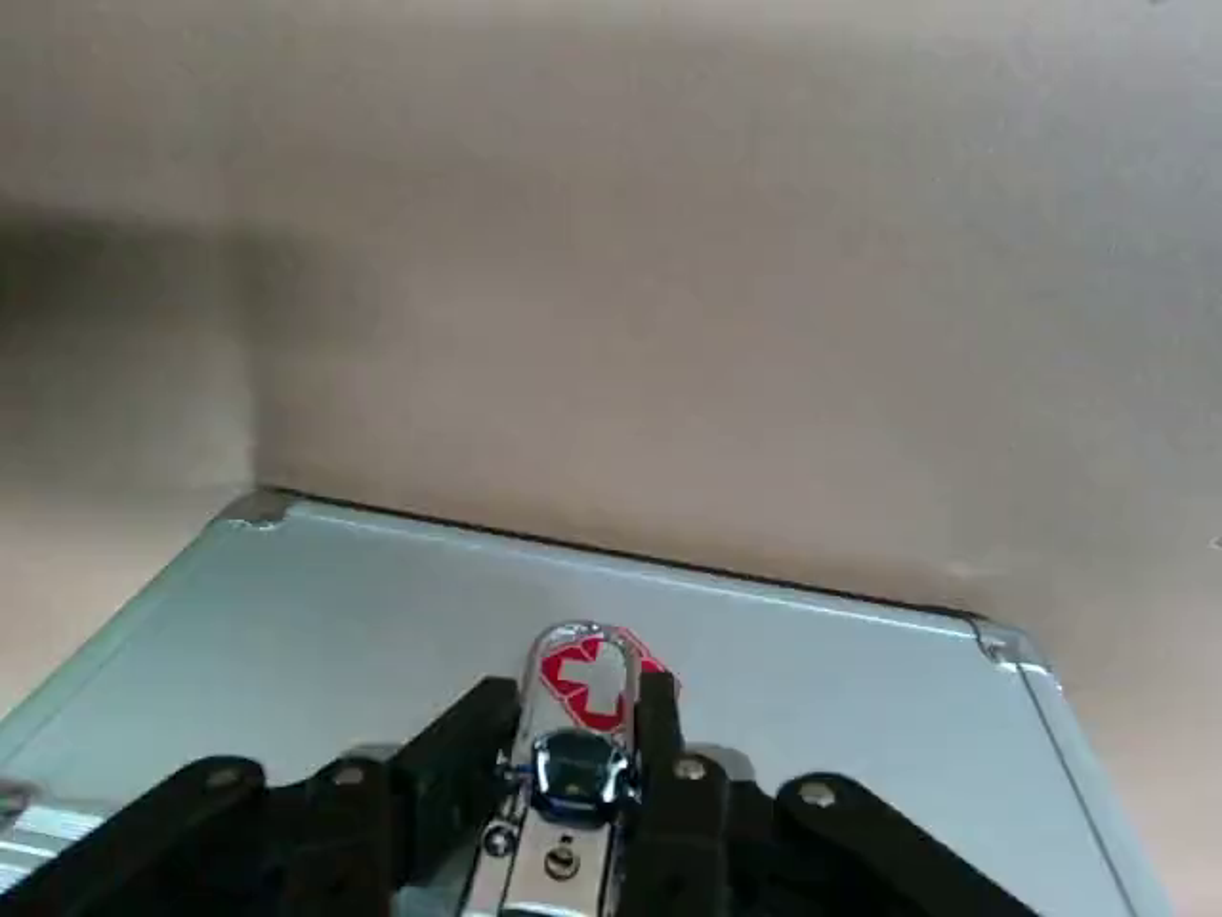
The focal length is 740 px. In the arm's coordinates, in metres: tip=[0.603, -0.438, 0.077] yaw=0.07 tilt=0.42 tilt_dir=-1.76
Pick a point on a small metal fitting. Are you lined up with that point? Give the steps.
Small metal fitting: pixel (575, 736)
Going straight down, the gripper lands at: (575, 709)
Offset right in the image ≈ 0.003 m
Offset up in the image ≈ 0.009 m, ignoring height (the point only appears below the landing spot because of the viewpoint)
Image right, in the arm's axes = (cos(yaw), sin(yaw)) = (cos(0.07), sin(0.07)) = (0.998, 0.070)
Image up, in the arm's axes = (-sin(yaw), cos(yaw)) = (-0.070, 0.998)
Move = offset right × image right + offset up × image up = 0.003 × (0.998, 0.070) + 0.009 × (-0.070, 0.998) = (0.002, 0.009) m
New position = tip + move = (0.603, -0.438) + (0.002, 0.009) = (0.605, -0.429) m
Length of the move = √(0.002² + 0.009²) = 0.009 m
Lined up (within 0.02 m)? 0.009 < 0.02, so yes
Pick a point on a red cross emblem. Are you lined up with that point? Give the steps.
Red cross emblem: pixel (587, 679)
Going straight down, the gripper lands at: (575, 709)
Offset right in the image ≈ 0.000 m
Offset up in the image ≈ -0.006 m, ignoring height (the point only appears above the landing spot because of the viewpoint)
Image right, in the arm's axes = (cos(yaw), sin(yaw)) = (cos(0.07), sin(0.07)) = (0.998, 0.070)
Image up, in the arm's axes = (-sin(yaw), cos(yaw)) = (-0.070, 0.998)
Move = offset right × image right + offset up × image up = 0.000 × (0.998, 0.070) + (-0.006) × (-0.070, 0.998) = (0.000, -0.006) m
New position = tip + move = (0.603, -0.438) + (0.000, -0.006) = (0.603, -0.444) m
Length of the move = √(0.000² + (-0.006)²) = 0.006 m
Lined up (within 0.02 m)? 0.006 < 0.02, so yes
